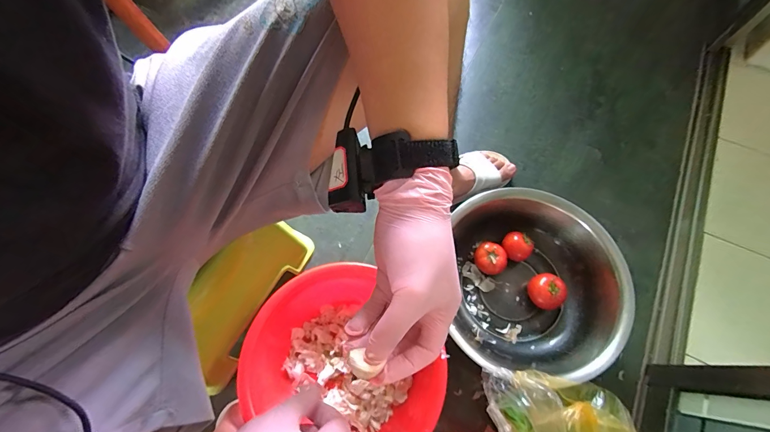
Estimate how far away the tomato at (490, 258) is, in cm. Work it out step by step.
Edges: (473, 258), (507, 258)
Real size ≈ 7.5 cm
Size in pixels = 507 - 473 = 34 px
Focal length ≈ 340 px
Distance = focal length * real size / size in pixels = 340 * 7.5 / 34 = 75.0 cm
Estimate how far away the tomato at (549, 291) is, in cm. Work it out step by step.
Edges: (526, 291), (567, 291)
Real size ≈ 8.4 cm
Size in pixels = 567 - 526 = 41 px
Distance = focal length * real size / size in pixels = 340 * 8.4 / 41 = 69.7 cm
